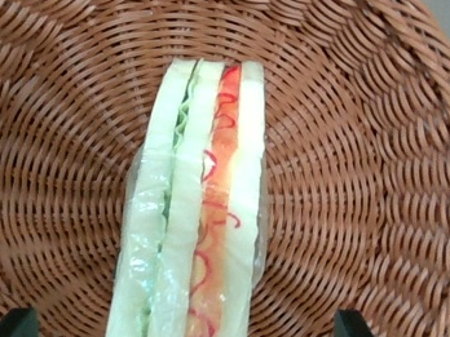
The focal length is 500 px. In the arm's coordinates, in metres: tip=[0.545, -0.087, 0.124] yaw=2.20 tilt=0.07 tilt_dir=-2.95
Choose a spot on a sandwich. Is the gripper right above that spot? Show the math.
Sandwich: pixel (192, 243)
Where the gripper would land: (190, 312)
Offset right in the image ≈ 0.000 m
Offset up in the image ≈ 0.019 m
Image right, in the arm's axes = (cos(yaw), sin(yaw)) = (cos(2.20), sin(2.20)) = (-0.589, 0.808)
Image up, in the arm's axes = (-sin(yaw), cos(yaw)) = (-0.808, -0.589)
Move = offset right × image right + offset up × image up = 0.000 × (-0.589, 0.808) + 0.019 × (-0.808, -0.589) = (-0.015, -0.011) m
Goal = tip + move = (0.545, -0.087) + (-0.015, -0.011) = (0.530, -0.098) m
Length of the move = √((-0.015)² + (-0.011)²) = 0.019 m
Lined up (within 0.02 m)? 0.019 < 0.02, so yes
